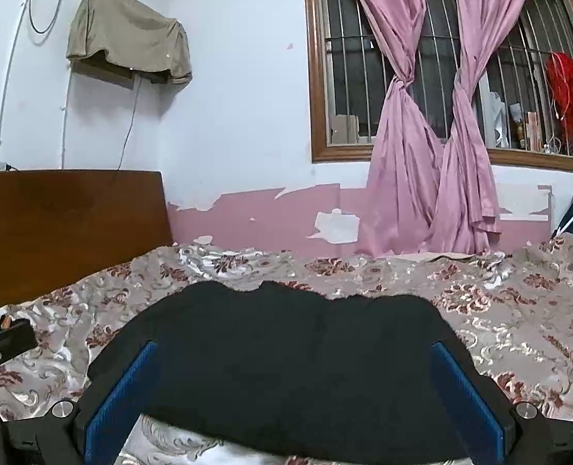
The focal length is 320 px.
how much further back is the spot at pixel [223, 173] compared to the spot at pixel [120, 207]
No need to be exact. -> 12 in
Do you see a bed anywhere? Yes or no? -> yes
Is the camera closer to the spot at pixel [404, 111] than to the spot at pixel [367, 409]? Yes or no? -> no
